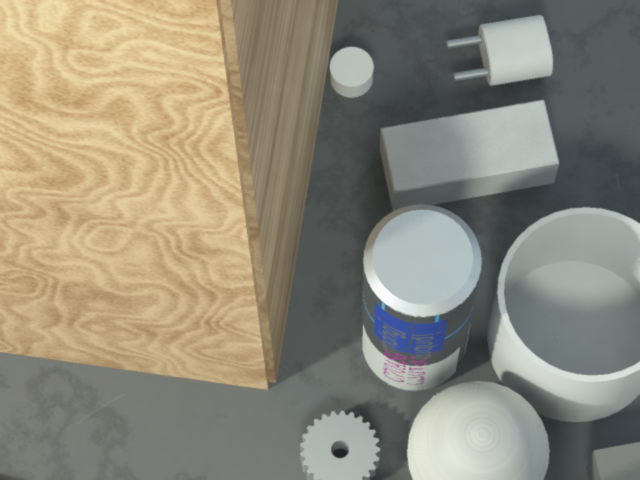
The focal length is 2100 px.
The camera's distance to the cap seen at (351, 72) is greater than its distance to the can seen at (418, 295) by 6.6 inches.
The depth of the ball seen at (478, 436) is 38.5 inches.
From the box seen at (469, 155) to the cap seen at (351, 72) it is 3.2 inches.
